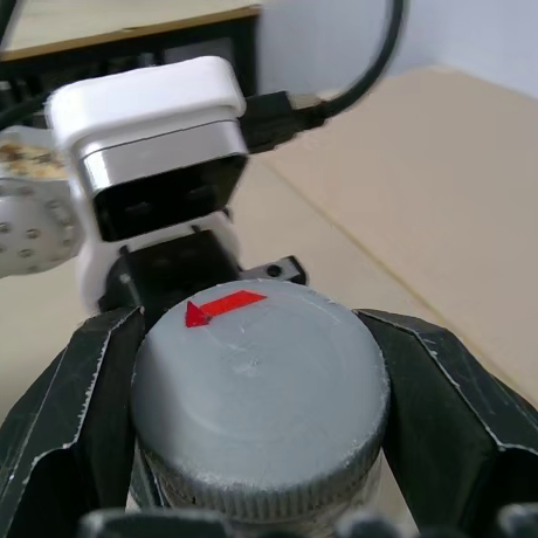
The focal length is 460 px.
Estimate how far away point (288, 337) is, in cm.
8.9
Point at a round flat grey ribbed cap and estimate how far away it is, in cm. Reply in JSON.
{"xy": [261, 393], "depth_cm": 8.0}
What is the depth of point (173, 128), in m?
0.117
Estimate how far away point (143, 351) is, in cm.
9.1
